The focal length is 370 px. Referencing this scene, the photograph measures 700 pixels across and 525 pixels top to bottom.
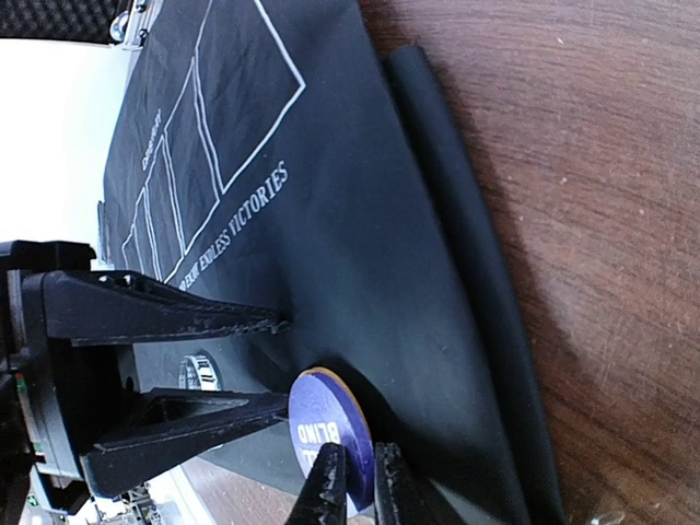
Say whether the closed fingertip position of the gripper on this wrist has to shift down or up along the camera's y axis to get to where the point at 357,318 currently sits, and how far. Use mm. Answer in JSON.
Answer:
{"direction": "up", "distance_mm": 39}

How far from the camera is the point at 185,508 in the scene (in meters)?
0.353

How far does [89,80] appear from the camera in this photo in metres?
0.445

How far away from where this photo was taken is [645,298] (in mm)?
52

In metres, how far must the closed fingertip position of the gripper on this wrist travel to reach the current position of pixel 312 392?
0.025

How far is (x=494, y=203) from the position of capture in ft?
0.243

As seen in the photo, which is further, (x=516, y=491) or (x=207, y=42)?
(x=207, y=42)

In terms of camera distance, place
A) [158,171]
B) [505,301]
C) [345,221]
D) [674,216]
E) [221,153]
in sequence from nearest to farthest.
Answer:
1. [674,216]
2. [505,301]
3. [345,221]
4. [221,153]
5. [158,171]

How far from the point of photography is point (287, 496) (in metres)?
0.151

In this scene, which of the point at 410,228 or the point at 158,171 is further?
the point at 158,171

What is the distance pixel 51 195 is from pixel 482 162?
0.668 m

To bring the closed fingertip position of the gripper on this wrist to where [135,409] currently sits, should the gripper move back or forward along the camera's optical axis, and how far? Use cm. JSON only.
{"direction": "forward", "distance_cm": 3.2}

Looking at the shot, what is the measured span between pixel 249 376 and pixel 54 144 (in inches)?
22.89

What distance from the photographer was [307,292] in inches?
4.50

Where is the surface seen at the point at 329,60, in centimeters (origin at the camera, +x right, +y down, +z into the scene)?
(-0.7, -5.5, 9.2)

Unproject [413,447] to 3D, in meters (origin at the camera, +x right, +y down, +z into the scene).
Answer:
(0.015, 0.047, 0.084)

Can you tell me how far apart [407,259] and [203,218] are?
131mm

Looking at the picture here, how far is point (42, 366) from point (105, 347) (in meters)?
0.039

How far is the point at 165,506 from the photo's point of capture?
0.491m

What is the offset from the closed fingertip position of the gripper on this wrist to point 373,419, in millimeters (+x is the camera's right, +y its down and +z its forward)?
(3, -11, 3)

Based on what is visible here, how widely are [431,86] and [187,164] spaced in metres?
0.161

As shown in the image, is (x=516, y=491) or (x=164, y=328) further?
(x=164, y=328)

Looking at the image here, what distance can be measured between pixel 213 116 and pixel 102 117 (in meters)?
0.511

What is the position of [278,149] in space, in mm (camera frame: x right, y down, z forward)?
(-25, -37, 118)

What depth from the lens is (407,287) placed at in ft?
0.270

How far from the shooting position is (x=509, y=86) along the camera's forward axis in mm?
68

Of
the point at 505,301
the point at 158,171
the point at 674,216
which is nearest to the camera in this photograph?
the point at 674,216
